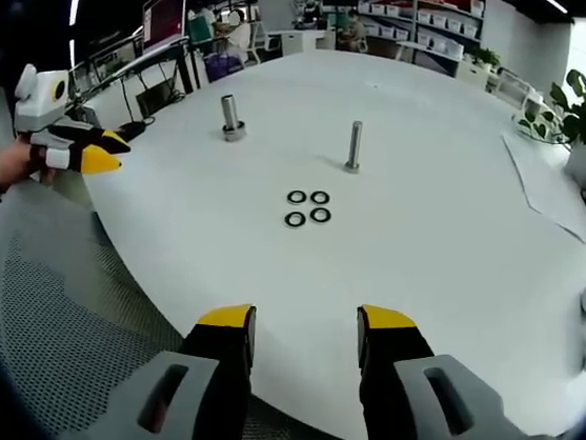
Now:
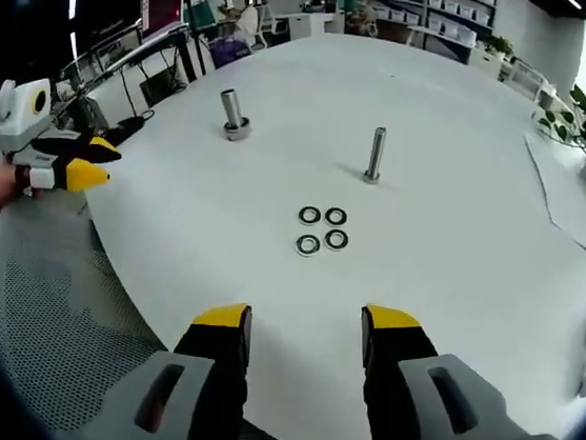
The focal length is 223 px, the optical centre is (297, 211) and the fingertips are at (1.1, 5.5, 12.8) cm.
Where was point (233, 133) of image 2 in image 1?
[230, 134]
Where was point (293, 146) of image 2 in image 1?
[282, 145]
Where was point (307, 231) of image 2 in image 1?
[294, 209]
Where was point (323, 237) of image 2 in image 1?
[308, 214]
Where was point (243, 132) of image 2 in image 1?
[239, 133]
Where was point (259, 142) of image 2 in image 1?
[253, 142]
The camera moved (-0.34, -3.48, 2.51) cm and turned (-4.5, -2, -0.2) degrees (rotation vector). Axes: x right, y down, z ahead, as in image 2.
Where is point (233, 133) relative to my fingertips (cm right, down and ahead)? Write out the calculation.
Same point in image 1: (230, 134)
Lens distortion: small
Without the rotation = (230, 134) rotated by (4.5, 2, 0.2) degrees = (237, 114)
Disparity in y = 114 - 133 = -19 px
Pixels from centre = 114 - 211 = -97 px
Depth = (focal length × move down - pixels from centre × move ahead) / disparity = (223 × (-3.48) - (-97) × 2.51) / (-19) = (-776.04 - (-243.47)) / (-19) = -532.57 / (-19) = 28.0 cm
Right of the camera ≈ -8.8 cm
Down from the camera ≈ -10.6 cm
Offset = (right, down, depth) - fingertips = (-8.8, -10.6, 28.0) - (1.1, 5.5, 12.8) = (-9.9, -16.1, 15.2) cm
Is that point where the fingertips would close? no
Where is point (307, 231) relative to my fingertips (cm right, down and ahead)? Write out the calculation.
Same point in image 1: (294, 209)
Lens distortion: small
Without the rotation = (294, 209) rotated by (4.5, 2, 0.2) degrees = (302, 191)
Disparity in y = 191 - 231 = -40 px
Pixels from centre = 191 - 211 = -20 px
Depth = (focal length × move down - pixels from centre × move ahead) / disparity = (223 × (-3.48) - (-20) × 2.51) / (-40) = (-776.04 - (-50.2)) / (-40) = -725.84 / (-40) = 18.1 cm
Right of the camera = (x - centre x) × depth / focal length = (307 - 297) × 18.1 / 223 = 0.8 cm
Down from the camera = (y - centre y) × depth / focal length = (231 - 211) × 18.1 / 223 = 1.6 cm
Offset = (right, down, depth) - fingertips = (0.8, 1.6, 18.1) - (1.1, 5.5, 12.8) = (-0.3, -3.9, 5.3) cm
Is that point where the fingertips would close? no
